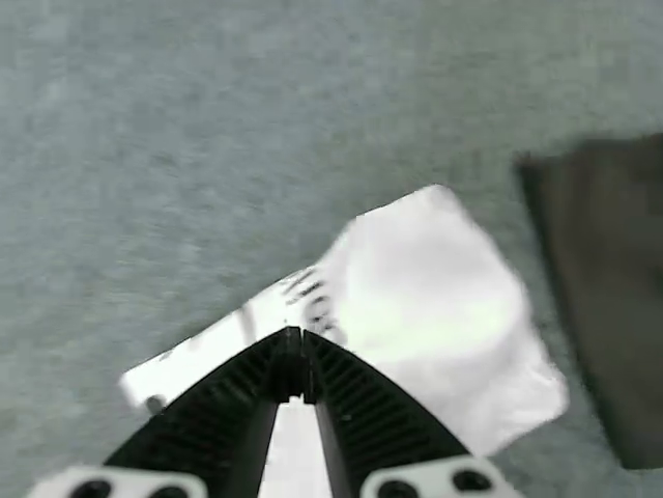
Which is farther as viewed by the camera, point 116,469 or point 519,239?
point 519,239

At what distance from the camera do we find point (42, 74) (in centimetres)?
22.1

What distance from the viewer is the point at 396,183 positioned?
234 mm

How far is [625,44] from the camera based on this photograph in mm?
252

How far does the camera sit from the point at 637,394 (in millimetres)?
218

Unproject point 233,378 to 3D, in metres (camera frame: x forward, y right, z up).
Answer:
(0.102, -0.019, -0.028)

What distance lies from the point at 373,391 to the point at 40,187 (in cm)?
19.2

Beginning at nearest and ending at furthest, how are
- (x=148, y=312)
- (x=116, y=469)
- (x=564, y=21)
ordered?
(x=116, y=469) → (x=148, y=312) → (x=564, y=21)

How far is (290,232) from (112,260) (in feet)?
0.27

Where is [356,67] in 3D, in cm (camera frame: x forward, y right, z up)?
(23.6, 1.8, 8.9)

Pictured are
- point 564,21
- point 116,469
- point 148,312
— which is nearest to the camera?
point 116,469

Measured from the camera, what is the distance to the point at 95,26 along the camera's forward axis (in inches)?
8.86

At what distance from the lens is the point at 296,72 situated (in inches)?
9.18

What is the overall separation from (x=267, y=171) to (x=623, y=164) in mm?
169

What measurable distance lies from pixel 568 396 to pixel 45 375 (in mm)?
247

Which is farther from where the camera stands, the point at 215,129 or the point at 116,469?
the point at 215,129

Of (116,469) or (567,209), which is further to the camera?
(567,209)

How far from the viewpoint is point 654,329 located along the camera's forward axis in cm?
21.9

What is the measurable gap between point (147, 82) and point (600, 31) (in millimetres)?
235

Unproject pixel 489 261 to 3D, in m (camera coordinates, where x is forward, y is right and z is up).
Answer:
(0.234, 0.084, -0.008)

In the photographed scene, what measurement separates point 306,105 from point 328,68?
0.86 inches

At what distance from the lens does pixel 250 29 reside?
0.763ft

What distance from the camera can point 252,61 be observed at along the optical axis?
0.23 metres
